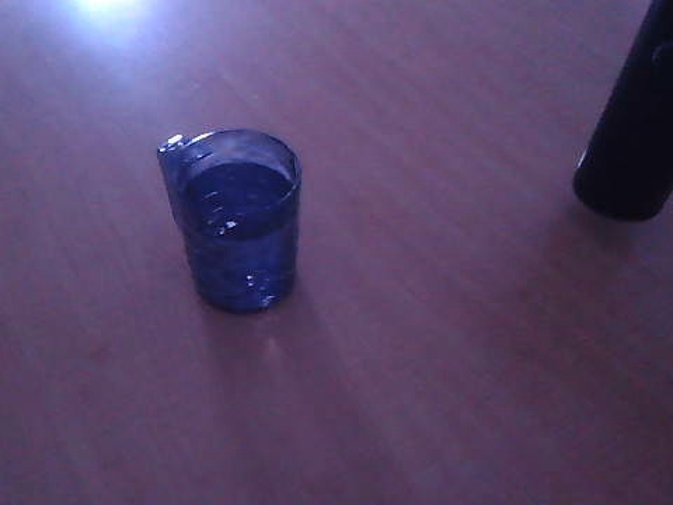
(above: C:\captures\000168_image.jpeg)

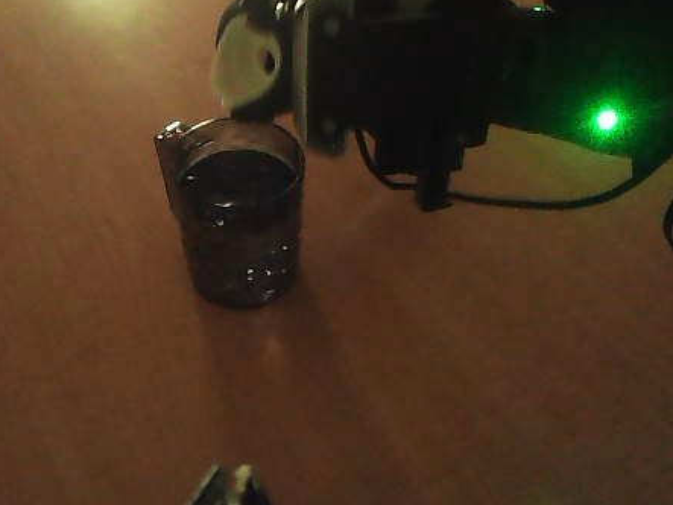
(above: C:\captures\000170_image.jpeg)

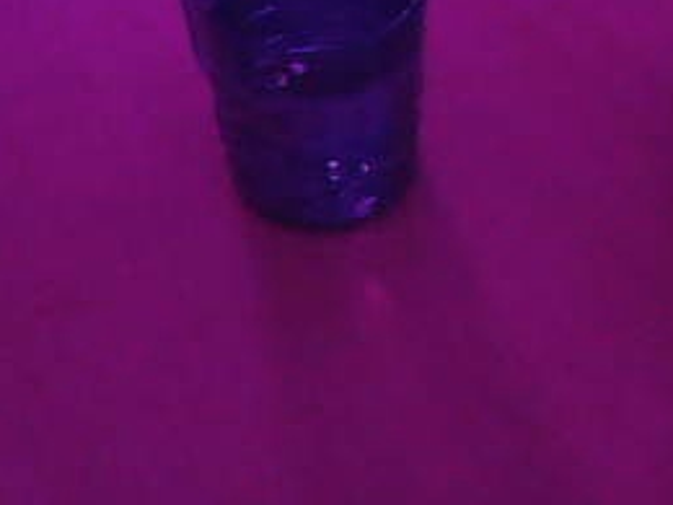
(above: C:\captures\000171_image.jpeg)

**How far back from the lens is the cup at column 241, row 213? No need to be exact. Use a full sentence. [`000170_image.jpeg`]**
The distance between the lens and the cup at column 241, row 213 is 377 mm.

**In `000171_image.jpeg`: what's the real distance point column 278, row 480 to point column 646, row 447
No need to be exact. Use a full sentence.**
As the crow flies, point column 278, row 480 to point column 646, row 447 is 121 mm.

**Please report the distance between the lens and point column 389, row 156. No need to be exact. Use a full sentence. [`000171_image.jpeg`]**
The estimated depth of point column 389, row 156 from the camera is 424 mm.

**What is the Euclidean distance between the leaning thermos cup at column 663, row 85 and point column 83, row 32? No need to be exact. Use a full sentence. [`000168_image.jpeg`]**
The 3D distance between the leaning thermos cup at column 663, row 85 and point column 83, row 32 comes to 537 mm.

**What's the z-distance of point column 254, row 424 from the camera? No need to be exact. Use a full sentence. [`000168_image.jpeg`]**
Point column 254, row 424 sits 383 mm from the camera.

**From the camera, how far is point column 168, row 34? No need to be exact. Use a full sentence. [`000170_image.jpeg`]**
The camera is separated from point column 168, row 34 by 641 mm.

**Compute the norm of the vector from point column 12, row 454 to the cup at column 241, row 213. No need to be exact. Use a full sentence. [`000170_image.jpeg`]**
The 3D distance between point column 12, row 454 and the cup at column 241, row 213 comes to 183 mm.

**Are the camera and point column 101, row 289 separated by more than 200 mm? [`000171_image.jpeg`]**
yes

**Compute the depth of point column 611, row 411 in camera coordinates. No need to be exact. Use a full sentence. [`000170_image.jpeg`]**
In camera coordinates, point column 611, row 411 has a depth of 418 mm.

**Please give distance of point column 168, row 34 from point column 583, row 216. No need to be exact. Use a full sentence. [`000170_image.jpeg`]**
Going straight from point column 168, row 34 to point column 583, row 216 covers 405 mm.

